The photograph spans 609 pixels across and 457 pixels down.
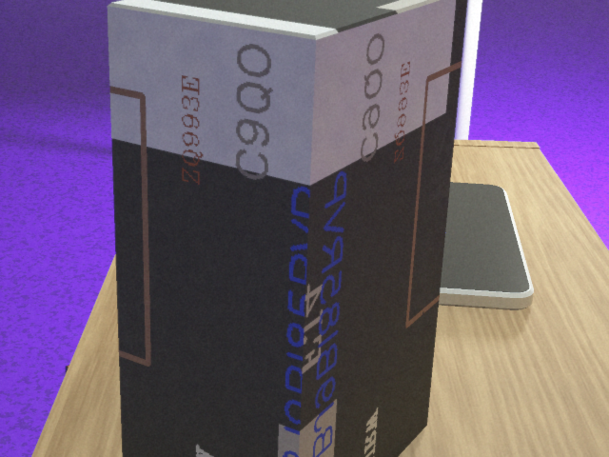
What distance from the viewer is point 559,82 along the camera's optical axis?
2418 millimetres

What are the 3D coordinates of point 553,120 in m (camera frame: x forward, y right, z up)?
(2.118, 0.502, 0.218)

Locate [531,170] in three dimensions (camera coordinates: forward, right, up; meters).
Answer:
(0.621, 0.134, 0.034)

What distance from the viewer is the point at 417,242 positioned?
314mm

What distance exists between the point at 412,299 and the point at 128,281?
0.289 ft

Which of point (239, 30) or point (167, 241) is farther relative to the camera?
point (167, 241)

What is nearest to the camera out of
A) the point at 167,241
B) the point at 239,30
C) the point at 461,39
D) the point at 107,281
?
the point at 239,30

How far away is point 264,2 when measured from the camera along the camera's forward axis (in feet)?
0.889

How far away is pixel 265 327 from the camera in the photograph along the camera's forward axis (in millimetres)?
268

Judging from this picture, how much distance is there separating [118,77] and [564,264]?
0.947 feet

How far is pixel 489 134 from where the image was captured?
200.9cm

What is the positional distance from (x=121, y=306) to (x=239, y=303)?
1.63 inches

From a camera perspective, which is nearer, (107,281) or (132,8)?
(132,8)

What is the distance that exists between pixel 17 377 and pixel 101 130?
2.930 feet

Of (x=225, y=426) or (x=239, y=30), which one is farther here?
(x=225, y=426)

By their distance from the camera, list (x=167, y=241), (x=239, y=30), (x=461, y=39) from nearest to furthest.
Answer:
1. (x=239, y=30)
2. (x=167, y=241)
3. (x=461, y=39)

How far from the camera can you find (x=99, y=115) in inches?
79.88

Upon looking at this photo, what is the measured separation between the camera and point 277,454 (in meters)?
0.280

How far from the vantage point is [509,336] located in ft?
1.394

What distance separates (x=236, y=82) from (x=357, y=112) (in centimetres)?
3.2

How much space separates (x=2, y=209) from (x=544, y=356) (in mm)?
1270

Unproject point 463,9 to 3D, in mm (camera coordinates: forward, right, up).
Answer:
(305, 46, 63)

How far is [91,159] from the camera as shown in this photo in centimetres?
178.5
